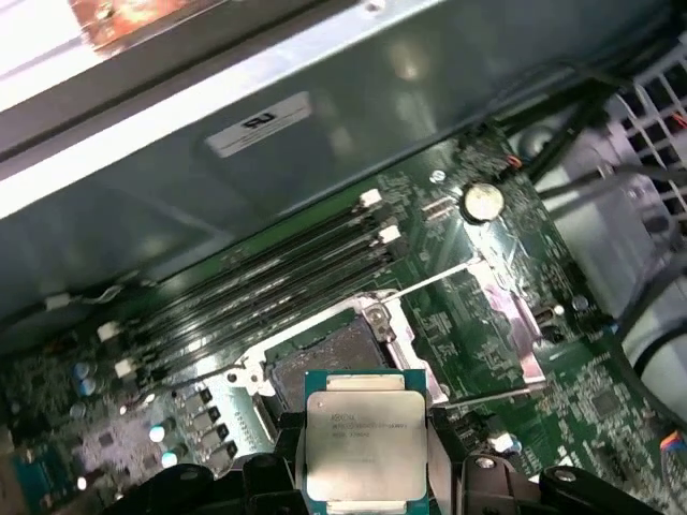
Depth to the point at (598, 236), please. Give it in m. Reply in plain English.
The point at (598, 236) sits 0.241 m from the camera.

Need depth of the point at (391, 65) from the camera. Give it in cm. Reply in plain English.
The estimated depth of the point at (391, 65) from the camera is 11.2 cm.

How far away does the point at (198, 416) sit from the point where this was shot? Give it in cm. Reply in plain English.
The point at (198, 416) appears at a camera distance of 21.6 cm.

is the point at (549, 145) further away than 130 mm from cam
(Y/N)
Y

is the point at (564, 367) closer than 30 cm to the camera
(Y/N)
Y

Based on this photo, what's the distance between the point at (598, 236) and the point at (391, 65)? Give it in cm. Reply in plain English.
The direct distance between the point at (598, 236) and the point at (391, 65) works out to 18.9 cm.

